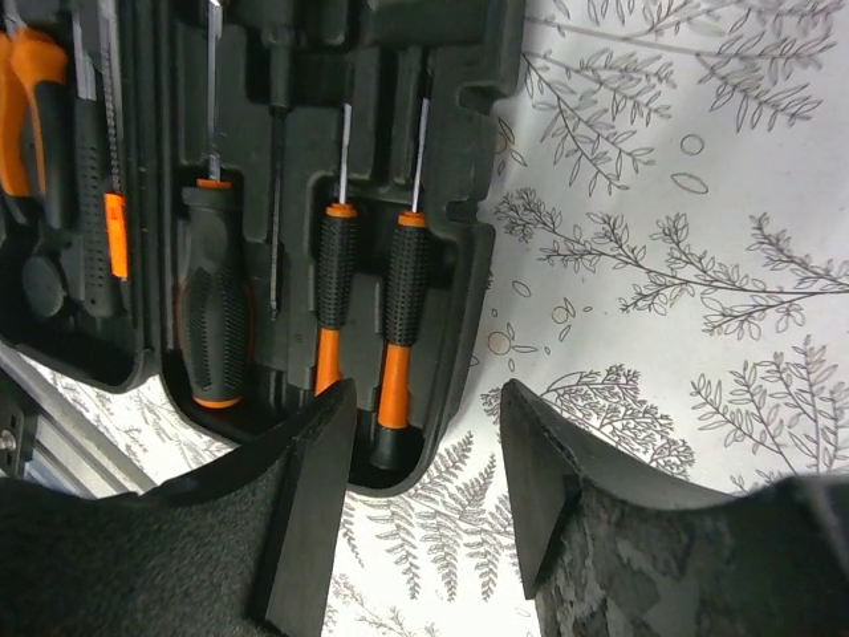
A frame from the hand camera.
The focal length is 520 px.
- What's the sideways correction so the jaws line up with the case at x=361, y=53? No need to be exact.
- 2 cm to the left
- Measured only along the gripper's pointing direction, how far away from the fingertips is the small screwdriver at x=411, y=242? No need to be exact.
- around 5 cm
- At what distance from the camera does the case appear? No need to be exact.
- around 17 cm
